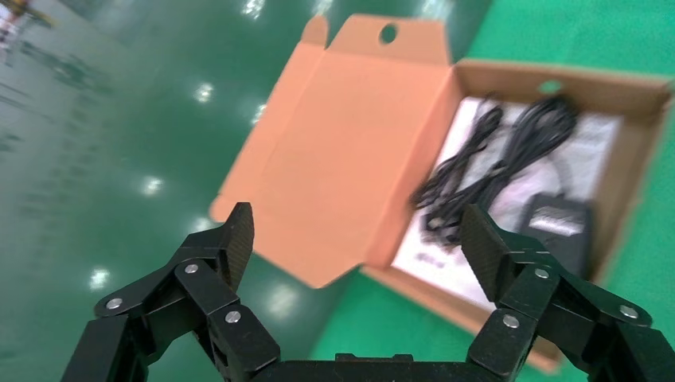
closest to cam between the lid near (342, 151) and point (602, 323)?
point (602, 323)
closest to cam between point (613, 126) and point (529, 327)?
point (529, 327)
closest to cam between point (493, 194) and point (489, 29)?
point (493, 194)
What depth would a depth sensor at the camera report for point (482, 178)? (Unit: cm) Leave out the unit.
35.8
